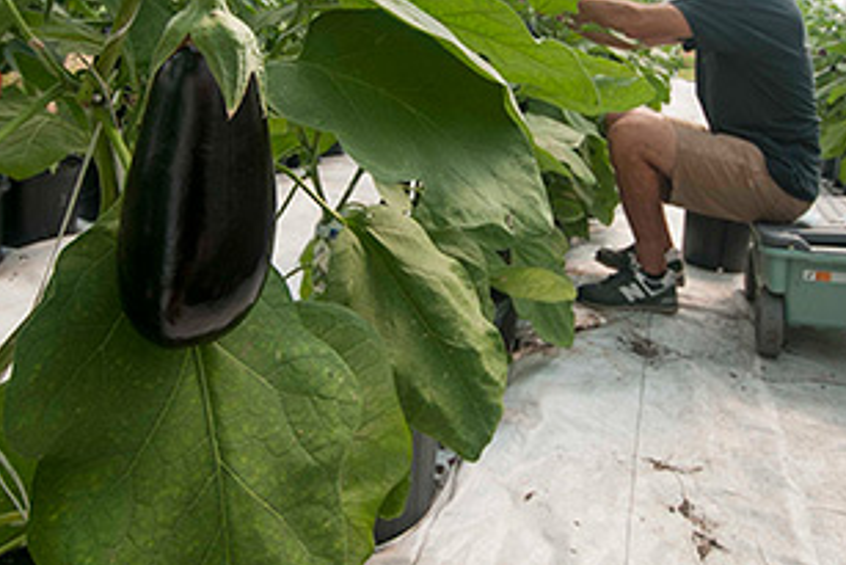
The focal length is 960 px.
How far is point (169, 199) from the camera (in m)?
0.473
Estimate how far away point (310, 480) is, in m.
0.575
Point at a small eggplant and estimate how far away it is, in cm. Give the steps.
Pixel: (197, 208)
Edge pixels: (183, 345), (199, 53)
Size in the image = sqrt((199 - 183)^2 + (345 - 53)^2) = 292 px
Physical size ≈ 14.7 cm
Distance = focal length * physical size / size in the image = 960 * 14.7 / 292 = 48.3 cm
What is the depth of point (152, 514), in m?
0.552
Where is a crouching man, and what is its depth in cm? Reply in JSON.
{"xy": [731, 103], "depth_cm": 271.0}
